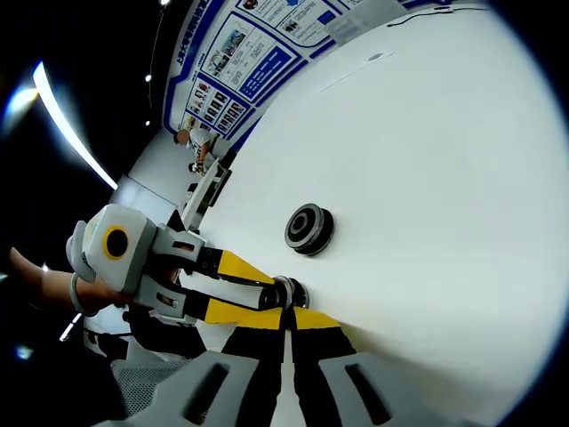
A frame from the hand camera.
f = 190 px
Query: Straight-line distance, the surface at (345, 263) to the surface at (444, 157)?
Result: 4.2 inches.
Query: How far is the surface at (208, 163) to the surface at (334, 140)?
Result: 95.5 inches.
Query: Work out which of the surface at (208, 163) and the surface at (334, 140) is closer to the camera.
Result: The surface at (334, 140).
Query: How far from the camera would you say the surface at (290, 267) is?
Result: 6.7 inches.
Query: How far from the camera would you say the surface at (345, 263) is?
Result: 5.0 inches.
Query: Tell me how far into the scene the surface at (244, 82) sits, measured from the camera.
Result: 80.6 inches.
